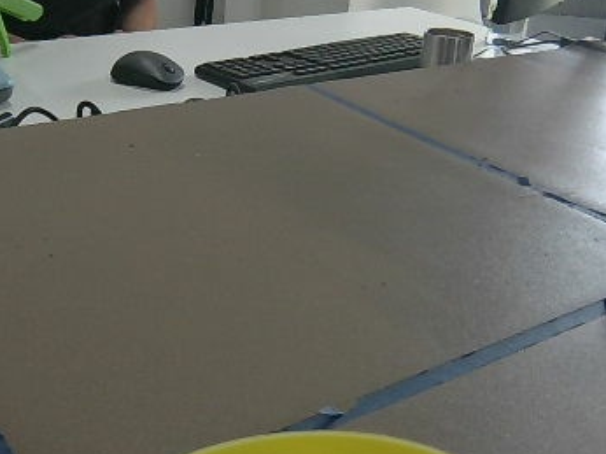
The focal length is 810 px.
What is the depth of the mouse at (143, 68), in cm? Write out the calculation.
True size ≈ 9.5 cm
Edges: (113, 64), (183, 74)
Size in the image = sqrt((183 - 113)^2 + (74 - 64)^2) = 71 px
Depth = focal length * true size / size in the image = 810 * 9.5 / 71 = 108.4 cm
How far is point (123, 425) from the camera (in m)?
0.321
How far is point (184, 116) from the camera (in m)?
0.679
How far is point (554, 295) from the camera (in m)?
0.428
